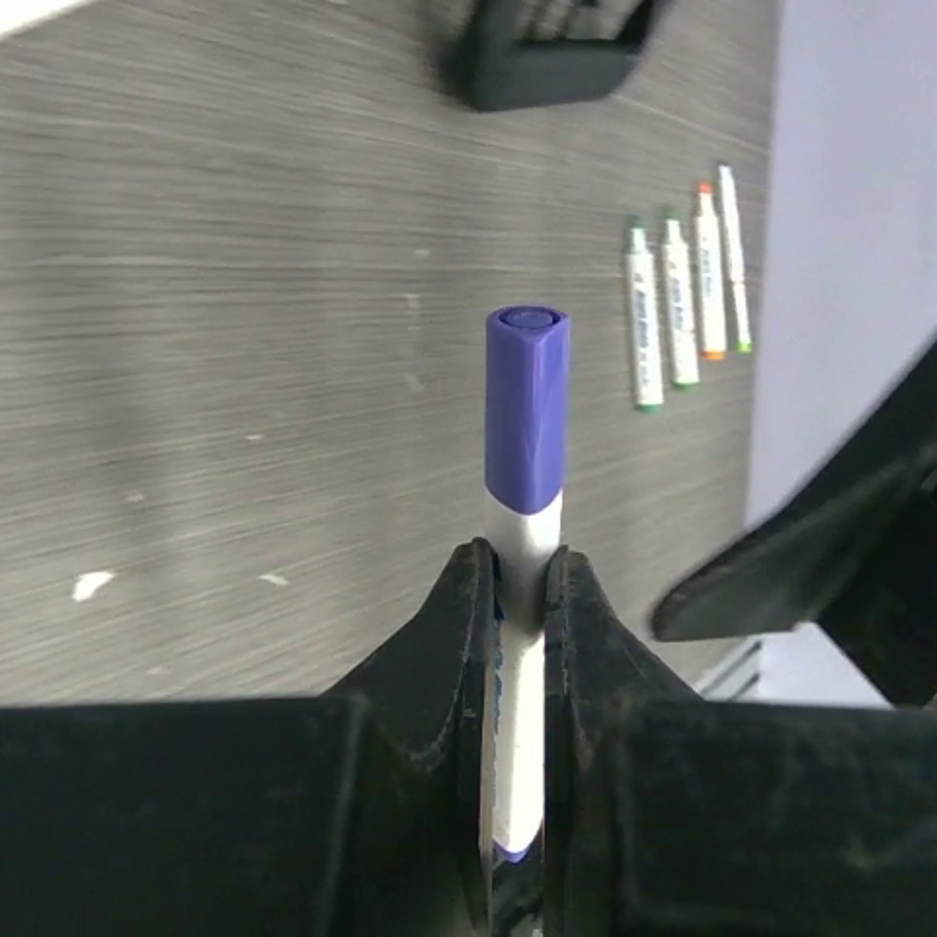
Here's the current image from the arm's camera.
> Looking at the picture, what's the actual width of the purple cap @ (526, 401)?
1.2 centimeters.
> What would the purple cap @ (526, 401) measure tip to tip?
3.2 centimeters.
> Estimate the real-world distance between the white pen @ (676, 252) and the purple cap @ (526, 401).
39.9 centimeters.
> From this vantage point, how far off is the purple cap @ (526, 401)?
12.4 centimeters.
